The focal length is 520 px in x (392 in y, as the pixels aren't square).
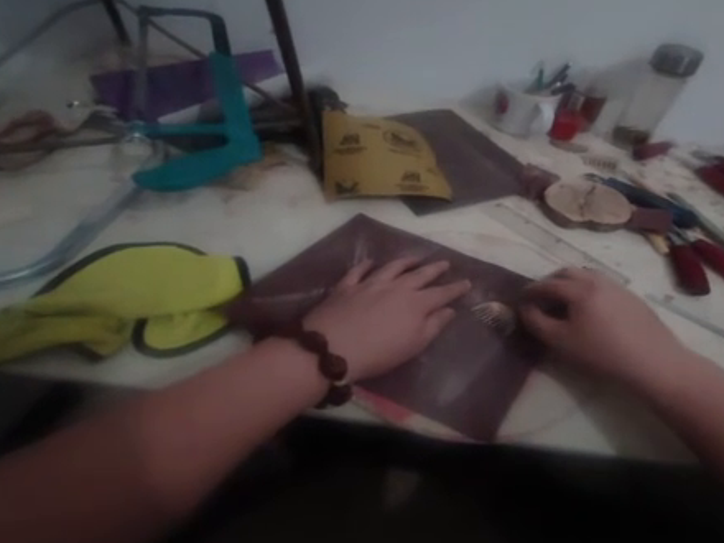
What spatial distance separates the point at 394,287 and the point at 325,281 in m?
0.08

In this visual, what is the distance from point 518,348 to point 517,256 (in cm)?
14.8

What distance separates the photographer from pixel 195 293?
482mm

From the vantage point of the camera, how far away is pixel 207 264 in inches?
19.20

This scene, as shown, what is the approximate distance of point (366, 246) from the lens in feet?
1.84

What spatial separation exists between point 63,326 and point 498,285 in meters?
0.37

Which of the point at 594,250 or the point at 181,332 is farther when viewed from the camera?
the point at 594,250

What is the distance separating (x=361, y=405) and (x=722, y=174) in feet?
2.22

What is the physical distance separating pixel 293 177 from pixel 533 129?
0.37 meters

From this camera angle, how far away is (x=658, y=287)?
0.53 metres

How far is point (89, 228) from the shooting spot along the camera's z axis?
56.4cm

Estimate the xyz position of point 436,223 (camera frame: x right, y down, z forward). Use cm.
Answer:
(8.7, -7.5, 59.5)

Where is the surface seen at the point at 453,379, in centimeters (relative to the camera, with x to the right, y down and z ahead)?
(8.0, 12.2, 45.0)

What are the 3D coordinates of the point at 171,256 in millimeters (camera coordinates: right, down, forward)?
(-159, -19, 488)

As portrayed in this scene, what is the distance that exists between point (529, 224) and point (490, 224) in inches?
2.00

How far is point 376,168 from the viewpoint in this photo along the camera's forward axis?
2.003ft

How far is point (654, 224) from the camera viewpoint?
596mm

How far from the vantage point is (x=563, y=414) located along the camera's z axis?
420mm

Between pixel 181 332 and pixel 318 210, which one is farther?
pixel 318 210

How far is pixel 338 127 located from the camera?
2.091 ft
